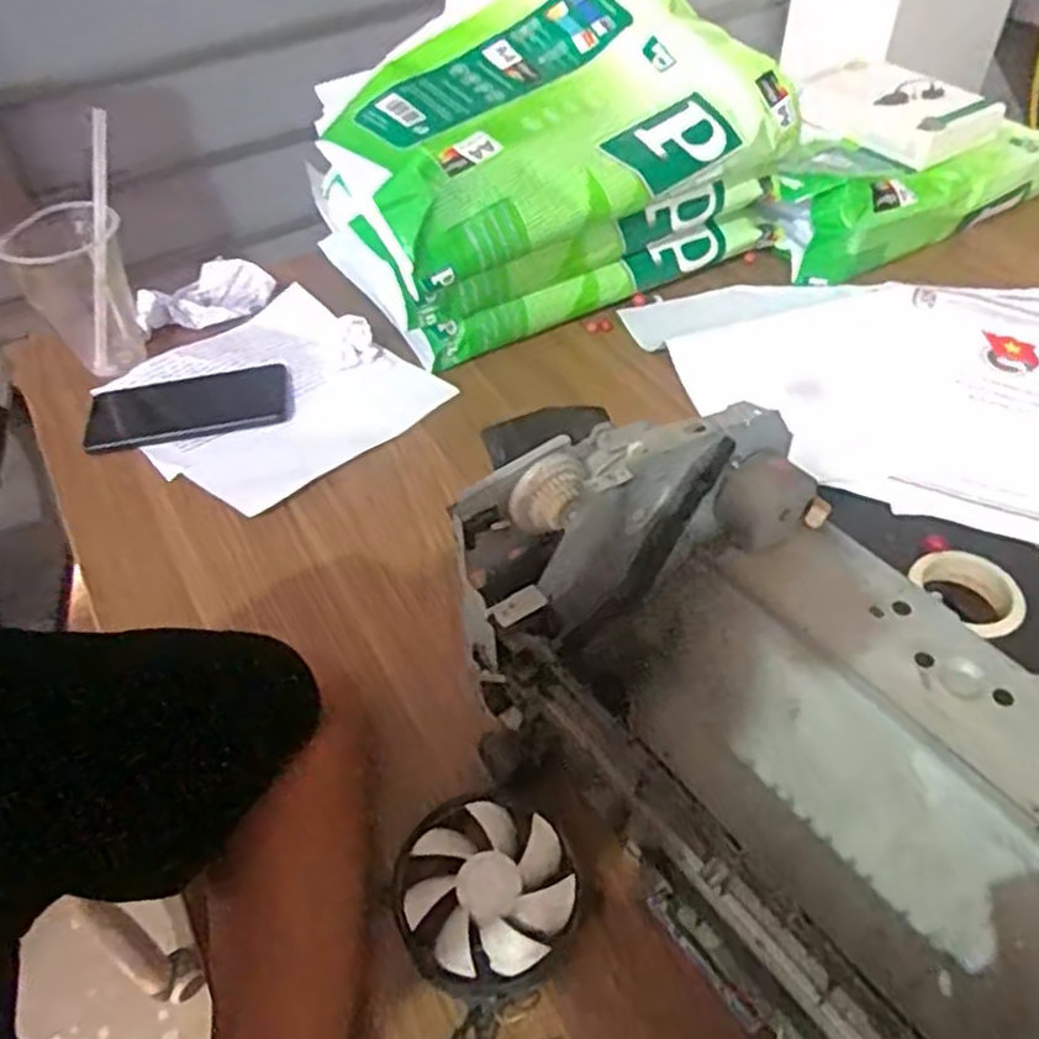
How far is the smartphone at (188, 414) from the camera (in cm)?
70.0
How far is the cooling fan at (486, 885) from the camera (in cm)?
42.9
